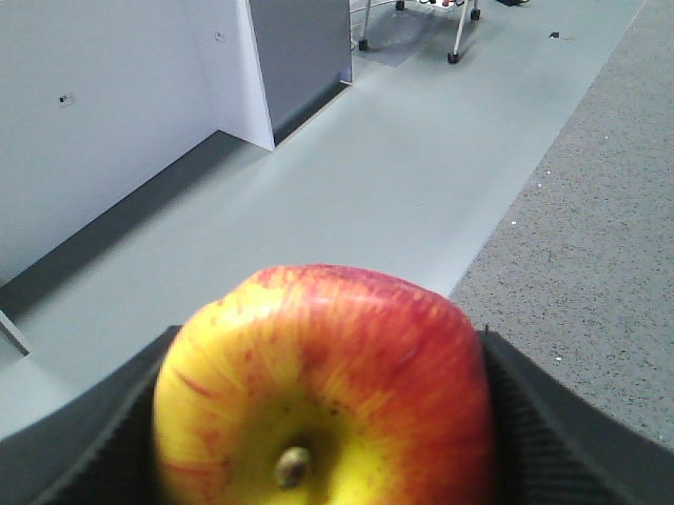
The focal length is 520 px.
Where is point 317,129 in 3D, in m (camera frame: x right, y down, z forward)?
(-0.079, -0.467, 2.295)

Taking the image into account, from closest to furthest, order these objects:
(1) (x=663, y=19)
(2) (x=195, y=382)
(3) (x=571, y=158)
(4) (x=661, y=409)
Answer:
(2) (x=195, y=382)
(4) (x=661, y=409)
(3) (x=571, y=158)
(1) (x=663, y=19)

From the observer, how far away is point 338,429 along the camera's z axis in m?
0.090

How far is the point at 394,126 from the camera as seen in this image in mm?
2281

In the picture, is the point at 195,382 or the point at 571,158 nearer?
the point at 195,382

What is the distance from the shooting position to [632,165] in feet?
2.432

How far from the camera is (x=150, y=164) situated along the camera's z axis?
2.098m

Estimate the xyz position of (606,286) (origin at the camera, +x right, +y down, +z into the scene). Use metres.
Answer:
(0.306, 0.058, 0.593)

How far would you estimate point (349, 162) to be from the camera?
212.3 centimetres

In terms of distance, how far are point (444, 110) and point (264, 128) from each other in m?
0.816

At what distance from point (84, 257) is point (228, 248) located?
503mm

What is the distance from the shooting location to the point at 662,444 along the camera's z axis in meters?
0.466

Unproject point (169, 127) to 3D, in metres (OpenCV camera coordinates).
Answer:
(-0.670, -0.435, 2.106)

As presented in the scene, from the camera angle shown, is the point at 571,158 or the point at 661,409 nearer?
the point at 661,409

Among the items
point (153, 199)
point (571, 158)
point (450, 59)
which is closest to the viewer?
point (571, 158)

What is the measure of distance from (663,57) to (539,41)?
198.8cm

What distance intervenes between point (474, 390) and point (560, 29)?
3180 millimetres

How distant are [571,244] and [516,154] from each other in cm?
155.8

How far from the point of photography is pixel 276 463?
0.296 ft

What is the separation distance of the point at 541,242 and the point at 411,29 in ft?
8.425

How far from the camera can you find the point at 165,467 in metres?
0.089

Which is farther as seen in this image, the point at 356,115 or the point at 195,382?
the point at 356,115

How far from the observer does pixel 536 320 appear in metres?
0.566
